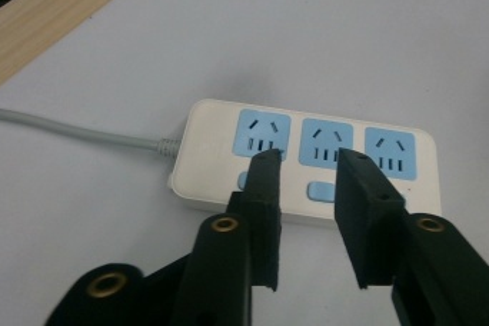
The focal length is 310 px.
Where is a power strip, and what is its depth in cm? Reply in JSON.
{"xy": [232, 129], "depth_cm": 20.2}
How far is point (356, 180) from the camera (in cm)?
8.7
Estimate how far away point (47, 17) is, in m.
0.274
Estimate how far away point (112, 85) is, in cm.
24.4
